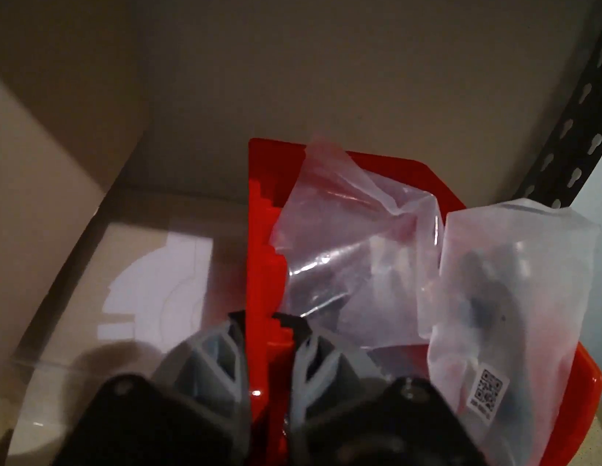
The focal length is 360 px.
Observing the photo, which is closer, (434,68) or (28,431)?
(28,431)

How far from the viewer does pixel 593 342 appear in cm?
60.4

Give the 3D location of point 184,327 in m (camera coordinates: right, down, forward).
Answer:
(-0.055, 0.046, 0.166)

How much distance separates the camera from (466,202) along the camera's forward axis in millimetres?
390

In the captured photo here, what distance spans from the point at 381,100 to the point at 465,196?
14.8 cm

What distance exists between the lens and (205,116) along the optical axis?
0.312m

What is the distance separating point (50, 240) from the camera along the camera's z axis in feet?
0.405

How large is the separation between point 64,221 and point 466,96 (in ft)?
1.091

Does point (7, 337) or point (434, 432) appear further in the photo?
point (7, 337)

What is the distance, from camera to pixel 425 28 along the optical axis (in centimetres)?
28.0

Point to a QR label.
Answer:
(488, 391)

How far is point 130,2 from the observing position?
24.7cm

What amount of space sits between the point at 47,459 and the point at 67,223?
0.090 metres

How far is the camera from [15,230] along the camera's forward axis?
104mm

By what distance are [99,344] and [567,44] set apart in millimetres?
426

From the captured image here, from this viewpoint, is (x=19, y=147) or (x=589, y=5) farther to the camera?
(x=589, y=5)

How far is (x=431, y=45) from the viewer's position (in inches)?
11.39

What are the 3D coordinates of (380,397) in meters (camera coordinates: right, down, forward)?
(0.017, 0.035, 0.075)
